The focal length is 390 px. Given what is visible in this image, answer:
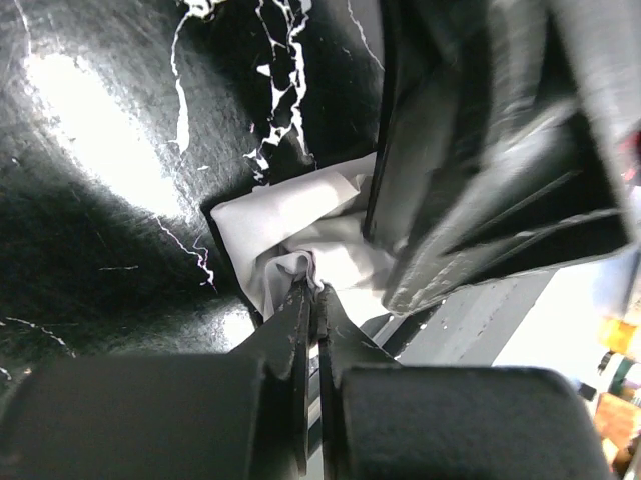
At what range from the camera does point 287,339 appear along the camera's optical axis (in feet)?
0.300

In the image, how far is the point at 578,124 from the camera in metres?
0.076

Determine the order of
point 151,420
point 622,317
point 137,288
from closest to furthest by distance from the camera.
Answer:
point 151,420 < point 137,288 < point 622,317

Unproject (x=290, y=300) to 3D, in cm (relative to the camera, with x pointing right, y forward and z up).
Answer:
(-1.0, 12.1, -1.8)

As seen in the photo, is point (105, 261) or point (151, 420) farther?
point (105, 261)

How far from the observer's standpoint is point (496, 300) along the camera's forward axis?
29.4 centimetres

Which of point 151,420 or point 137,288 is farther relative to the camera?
point 137,288

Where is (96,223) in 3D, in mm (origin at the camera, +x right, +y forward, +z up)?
(-60, 103, 5)

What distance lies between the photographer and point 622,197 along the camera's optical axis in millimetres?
95

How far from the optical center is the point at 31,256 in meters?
0.096

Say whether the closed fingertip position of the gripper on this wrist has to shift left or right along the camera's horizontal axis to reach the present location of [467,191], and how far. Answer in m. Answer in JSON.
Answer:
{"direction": "right", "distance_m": 0.036}

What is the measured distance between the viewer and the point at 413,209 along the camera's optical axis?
0.117 metres

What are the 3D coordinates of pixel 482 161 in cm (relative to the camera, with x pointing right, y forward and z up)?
(3.4, 8.1, 1.7)

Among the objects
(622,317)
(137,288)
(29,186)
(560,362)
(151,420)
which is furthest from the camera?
(622,317)

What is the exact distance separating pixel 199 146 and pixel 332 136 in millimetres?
53

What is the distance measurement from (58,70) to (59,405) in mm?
88

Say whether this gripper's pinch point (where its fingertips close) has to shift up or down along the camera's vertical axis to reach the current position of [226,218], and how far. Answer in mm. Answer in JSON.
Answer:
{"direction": "up", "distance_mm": 27}

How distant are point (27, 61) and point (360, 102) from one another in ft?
0.348

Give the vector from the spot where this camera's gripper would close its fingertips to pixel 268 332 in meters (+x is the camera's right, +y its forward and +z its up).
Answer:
(-0.011, -0.054, -0.002)

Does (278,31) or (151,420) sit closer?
(151,420)

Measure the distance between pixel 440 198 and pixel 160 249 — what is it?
8.2cm

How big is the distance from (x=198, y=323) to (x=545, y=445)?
0.119 metres

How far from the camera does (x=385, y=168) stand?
0.129 meters

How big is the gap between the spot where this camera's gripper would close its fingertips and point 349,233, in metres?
0.026

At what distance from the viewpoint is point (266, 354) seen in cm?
8.1

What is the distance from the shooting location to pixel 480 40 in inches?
2.42

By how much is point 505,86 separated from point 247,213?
0.269 feet
